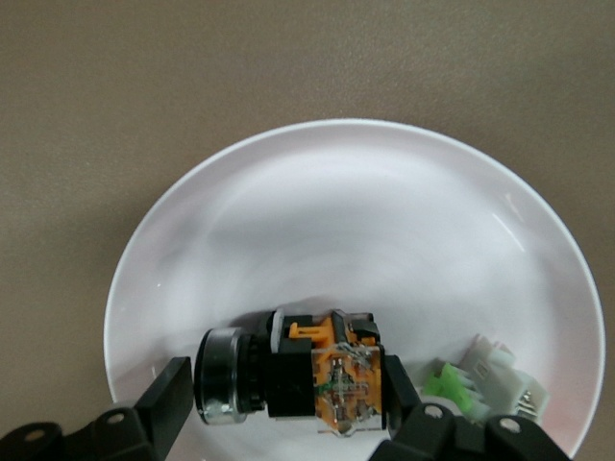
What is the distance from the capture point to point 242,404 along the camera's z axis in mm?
131

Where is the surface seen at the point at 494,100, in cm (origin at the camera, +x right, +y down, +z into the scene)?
(6.6, -4.7, 13.2)

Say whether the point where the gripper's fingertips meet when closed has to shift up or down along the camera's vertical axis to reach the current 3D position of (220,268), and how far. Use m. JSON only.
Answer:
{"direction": "up", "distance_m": 0.045}

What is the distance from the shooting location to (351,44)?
0.131m

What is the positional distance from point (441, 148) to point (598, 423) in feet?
0.463

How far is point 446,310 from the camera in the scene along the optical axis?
0.478ft

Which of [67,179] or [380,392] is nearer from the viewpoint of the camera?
[380,392]

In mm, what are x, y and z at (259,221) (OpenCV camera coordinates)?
(-19, -4, 142)

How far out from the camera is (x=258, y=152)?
0.425 feet

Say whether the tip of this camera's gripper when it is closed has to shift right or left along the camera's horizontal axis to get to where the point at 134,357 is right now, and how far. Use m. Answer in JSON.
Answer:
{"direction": "left", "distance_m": 0.061}

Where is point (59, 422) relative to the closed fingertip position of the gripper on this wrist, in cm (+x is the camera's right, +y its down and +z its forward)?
(-10.8, 3.0, 1.1)

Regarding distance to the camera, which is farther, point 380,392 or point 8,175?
point 8,175

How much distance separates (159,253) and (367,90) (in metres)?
0.098

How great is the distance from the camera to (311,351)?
12.7cm

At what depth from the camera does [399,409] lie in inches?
4.68

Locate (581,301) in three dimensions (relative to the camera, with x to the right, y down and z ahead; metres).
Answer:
(0.097, 0.025, 0.131)

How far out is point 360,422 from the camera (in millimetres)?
128

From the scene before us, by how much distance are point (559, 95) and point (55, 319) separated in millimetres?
221

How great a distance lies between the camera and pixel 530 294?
5.45 inches

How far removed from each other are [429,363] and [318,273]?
0.059 m

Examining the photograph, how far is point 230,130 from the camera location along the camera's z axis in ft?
0.460

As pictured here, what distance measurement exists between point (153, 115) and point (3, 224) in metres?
0.081

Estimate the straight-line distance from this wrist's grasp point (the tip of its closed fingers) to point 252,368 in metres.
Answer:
0.035

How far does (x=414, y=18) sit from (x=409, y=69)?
17 millimetres
